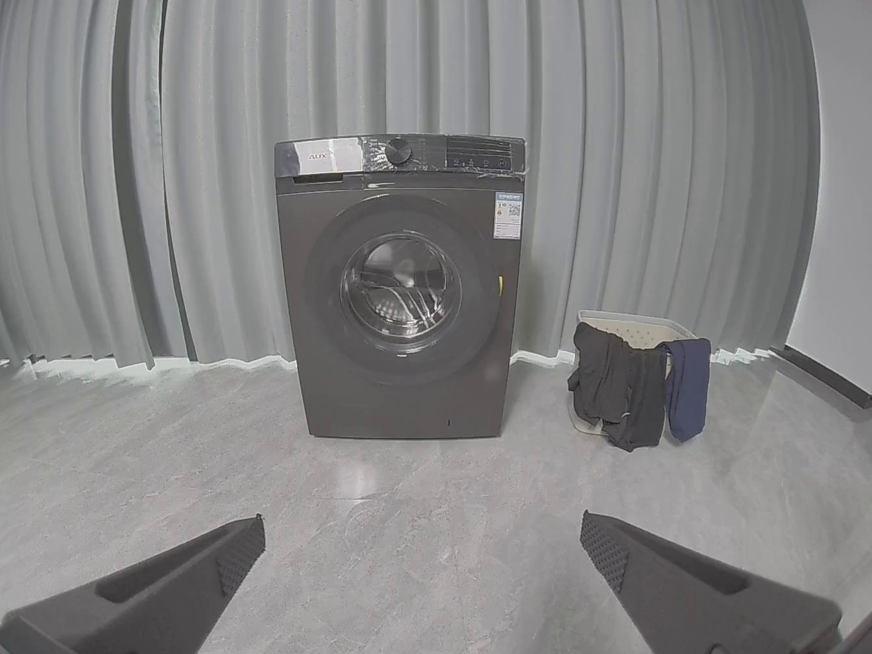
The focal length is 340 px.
For a 1 m opening, is the washing machine narrow enough? Answer: Yep
What depth would a depth sensor at the camera report for the pale perforated laundry basket in m? Answer: Approximately 1.063 m
